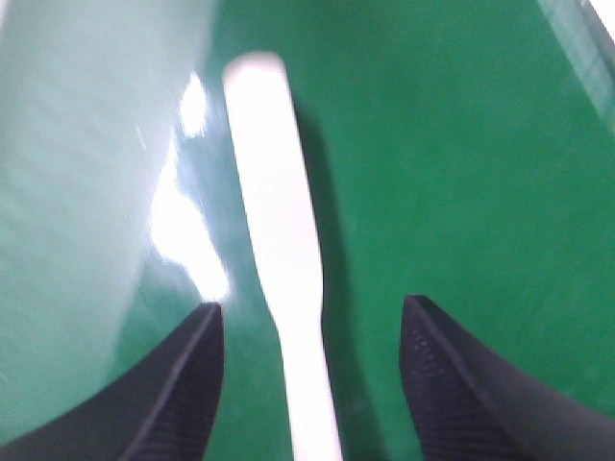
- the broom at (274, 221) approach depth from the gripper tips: 148 millimeters.
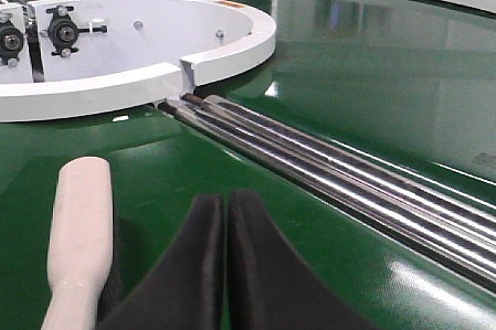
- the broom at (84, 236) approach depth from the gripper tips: 170 millimeters.
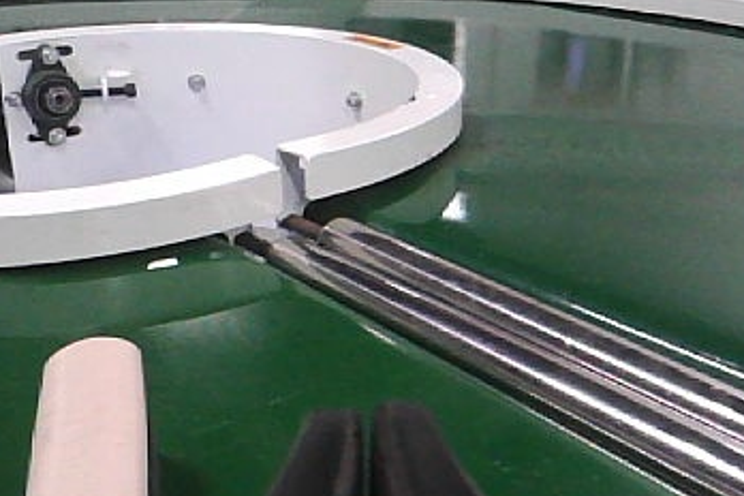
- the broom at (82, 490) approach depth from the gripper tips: 170 millimeters.
